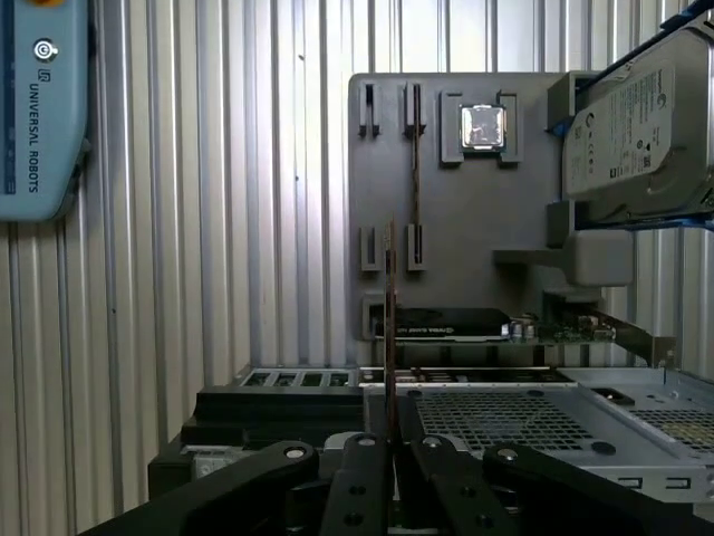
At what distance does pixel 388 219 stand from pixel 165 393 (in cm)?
23.4

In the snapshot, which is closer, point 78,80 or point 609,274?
point 609,274

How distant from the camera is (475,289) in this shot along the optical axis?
356mm

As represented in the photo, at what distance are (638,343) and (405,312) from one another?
0.146 metres

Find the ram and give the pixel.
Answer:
[389, 303]

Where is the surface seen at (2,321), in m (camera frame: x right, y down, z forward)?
(-0.296, 0.040, 0.364)

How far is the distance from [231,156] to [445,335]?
0.723 feet

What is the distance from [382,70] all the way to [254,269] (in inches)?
7.53

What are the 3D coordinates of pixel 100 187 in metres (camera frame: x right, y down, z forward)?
(-0.209, -0.070, 0.356)

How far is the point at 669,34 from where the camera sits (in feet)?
0.780

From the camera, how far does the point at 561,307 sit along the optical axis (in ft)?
1.103

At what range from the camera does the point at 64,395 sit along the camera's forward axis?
36.6cm

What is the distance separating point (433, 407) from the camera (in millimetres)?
273

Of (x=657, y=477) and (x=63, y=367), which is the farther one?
(x=63, y=367)

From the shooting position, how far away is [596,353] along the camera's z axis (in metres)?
0.367

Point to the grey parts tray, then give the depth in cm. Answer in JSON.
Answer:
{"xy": [469, 223], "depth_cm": 35.4}

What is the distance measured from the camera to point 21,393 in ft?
1.211

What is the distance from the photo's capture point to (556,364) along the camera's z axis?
0.367 metres

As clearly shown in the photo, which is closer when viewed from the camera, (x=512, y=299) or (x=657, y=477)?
(x=657, y=477)
